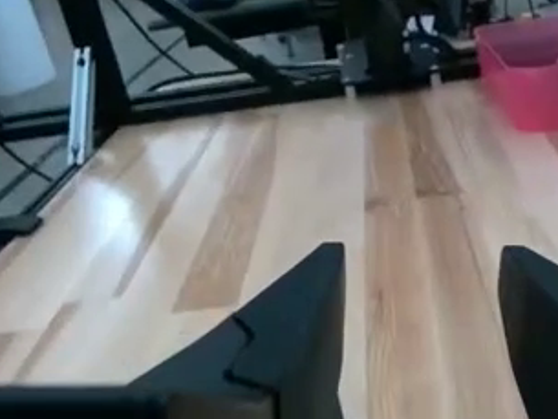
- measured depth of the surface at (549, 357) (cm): 8
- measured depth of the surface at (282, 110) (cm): 74
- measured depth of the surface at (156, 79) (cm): 95
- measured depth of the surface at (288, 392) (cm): 6
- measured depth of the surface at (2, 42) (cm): 421
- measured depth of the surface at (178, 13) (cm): 73
